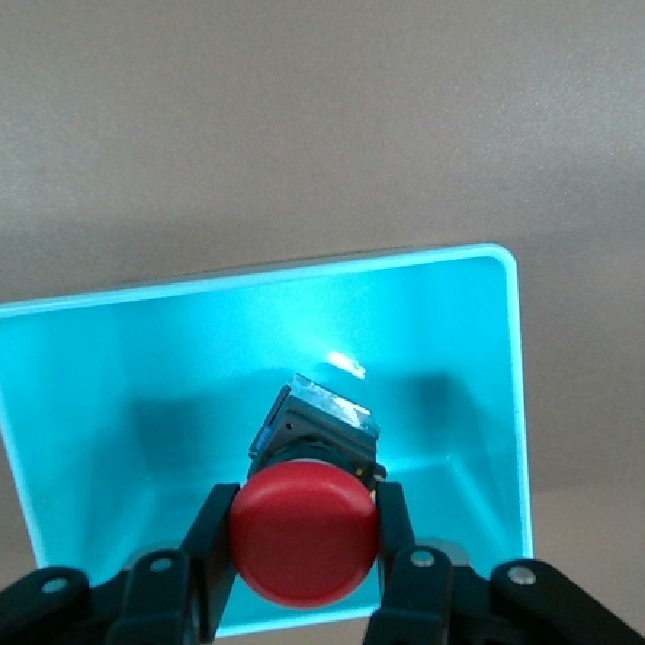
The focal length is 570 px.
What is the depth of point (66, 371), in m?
0.181
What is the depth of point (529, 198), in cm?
21.7
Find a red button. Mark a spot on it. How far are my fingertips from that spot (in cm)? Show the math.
Where the fingertips would meet: at (307, 515), depth: about 16.4 cm
Red button: at (304, 517), depth: about 14.2 cm
Ahead = object depth - fingertip depth = 14.2 - 16.4 = -2.2 cm
Right of the fingertips: about 0.1 cm
Down from the fingertips: about -0.8 cm
Distance = sqrt(ahead^2 + right^2 + down^2) = sqrt((-2.2)^2 + 0.1^2 + (-0.8)^2) = 2.3 cm
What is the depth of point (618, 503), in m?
0.246
